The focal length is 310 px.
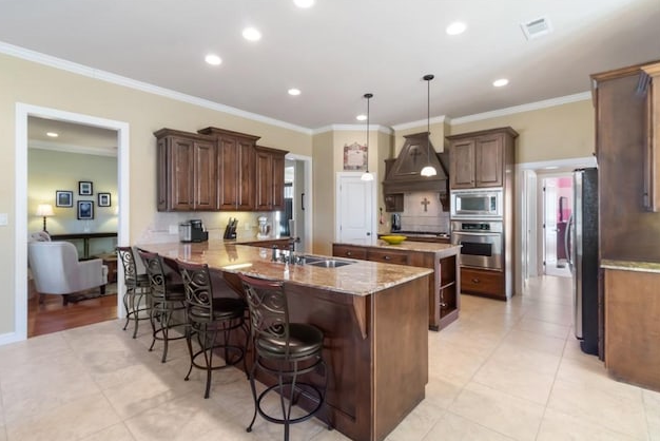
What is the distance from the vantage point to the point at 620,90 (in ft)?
8.61

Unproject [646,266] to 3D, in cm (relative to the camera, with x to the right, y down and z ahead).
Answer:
(235, 34, 236)

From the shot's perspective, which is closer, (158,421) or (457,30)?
(158,421)

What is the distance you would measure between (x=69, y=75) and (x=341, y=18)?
3165mm

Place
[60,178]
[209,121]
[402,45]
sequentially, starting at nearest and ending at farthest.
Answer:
[402,45] < [209,121] < [60,178]

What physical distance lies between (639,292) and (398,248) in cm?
201

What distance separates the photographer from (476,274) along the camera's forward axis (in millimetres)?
4982

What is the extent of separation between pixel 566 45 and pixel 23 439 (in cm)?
537

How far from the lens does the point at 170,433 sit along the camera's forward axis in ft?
6.21

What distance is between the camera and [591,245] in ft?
9.95

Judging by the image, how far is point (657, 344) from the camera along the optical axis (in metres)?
2.34

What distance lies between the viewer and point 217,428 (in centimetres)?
194

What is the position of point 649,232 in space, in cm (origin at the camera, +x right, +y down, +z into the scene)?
(258, 10, 257)

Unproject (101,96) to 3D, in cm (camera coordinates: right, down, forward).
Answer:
(-276, -150, 376)

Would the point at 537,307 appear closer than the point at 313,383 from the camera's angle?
No

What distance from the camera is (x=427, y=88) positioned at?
4.29m

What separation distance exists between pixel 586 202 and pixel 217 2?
3.75 metres

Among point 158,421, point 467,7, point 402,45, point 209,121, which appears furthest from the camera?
point 209,121

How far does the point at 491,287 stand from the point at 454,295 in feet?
4.25

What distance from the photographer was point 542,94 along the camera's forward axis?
4539 millimetres

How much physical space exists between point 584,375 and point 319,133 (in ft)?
17.3

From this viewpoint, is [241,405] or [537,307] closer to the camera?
[241,405]

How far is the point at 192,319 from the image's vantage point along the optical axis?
92.9 inches
